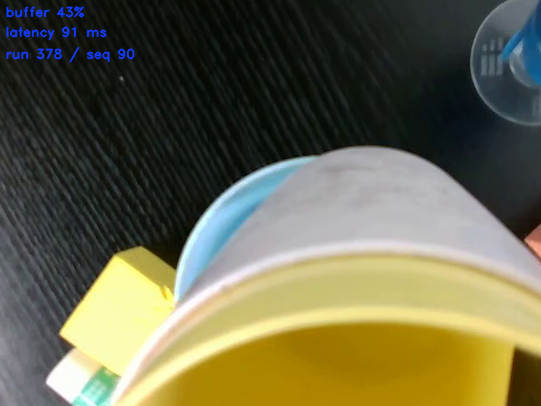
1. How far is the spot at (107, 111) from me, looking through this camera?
28.6cm
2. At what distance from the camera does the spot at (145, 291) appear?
26.2cm
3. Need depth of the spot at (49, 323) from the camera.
29.1cm
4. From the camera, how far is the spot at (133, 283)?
26.2cm
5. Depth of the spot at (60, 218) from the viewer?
29.0cm
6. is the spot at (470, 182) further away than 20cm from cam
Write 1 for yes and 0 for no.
1
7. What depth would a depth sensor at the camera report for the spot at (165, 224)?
28.5cm
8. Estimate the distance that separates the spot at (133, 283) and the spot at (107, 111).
7.5cm
